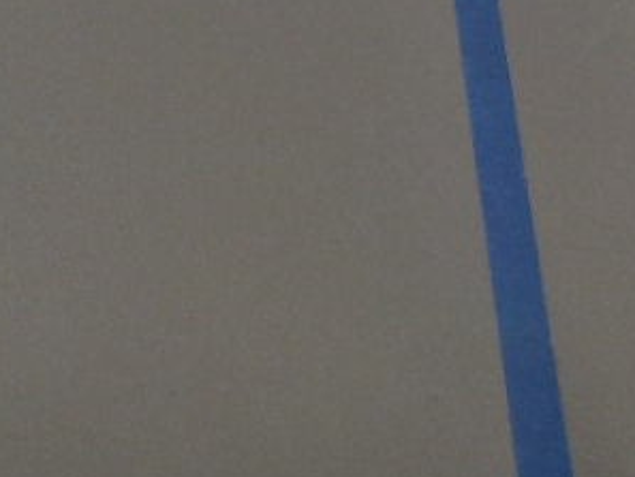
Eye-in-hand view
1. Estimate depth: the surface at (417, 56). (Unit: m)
Around 0.220 metres
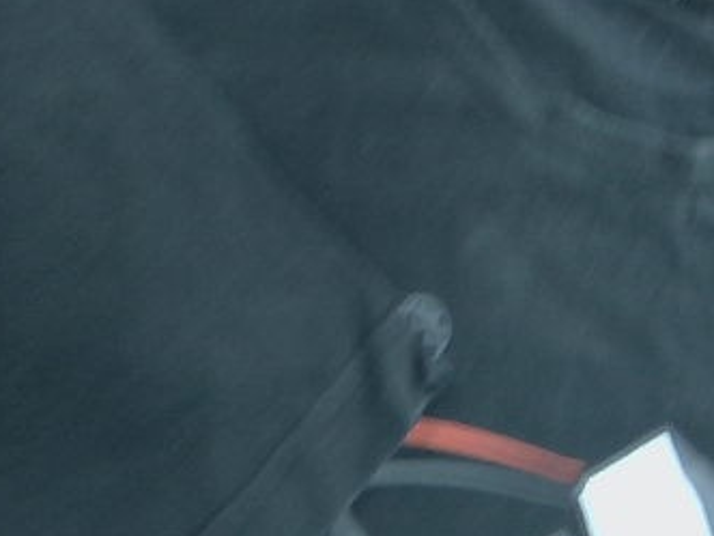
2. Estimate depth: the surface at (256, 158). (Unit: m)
Around 0.260 metres
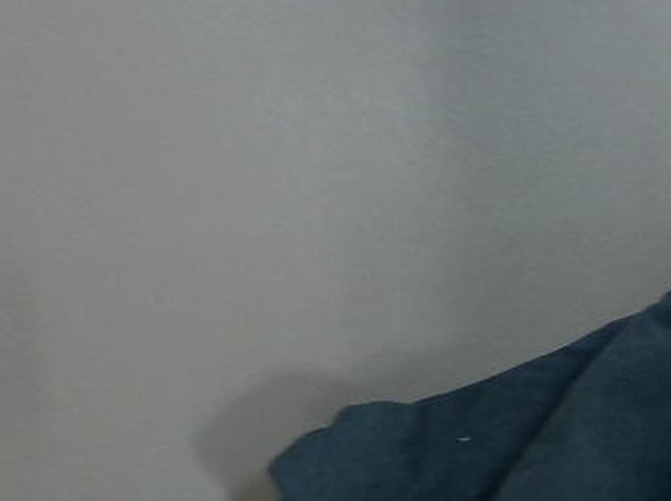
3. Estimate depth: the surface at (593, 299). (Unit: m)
Around 0.332 metres
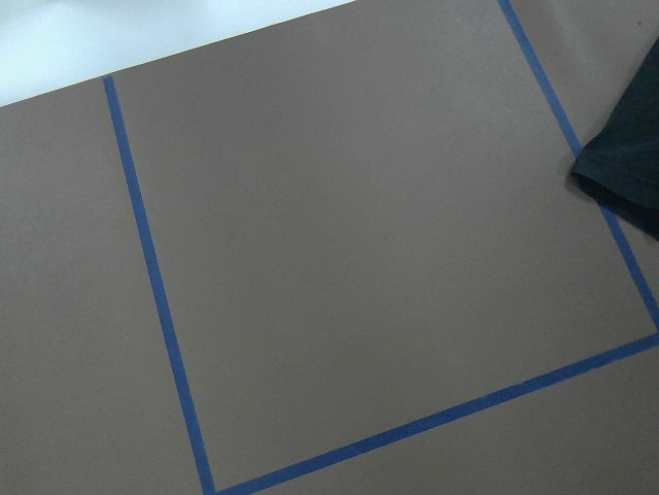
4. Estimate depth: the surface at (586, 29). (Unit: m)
Around 0.477 metres
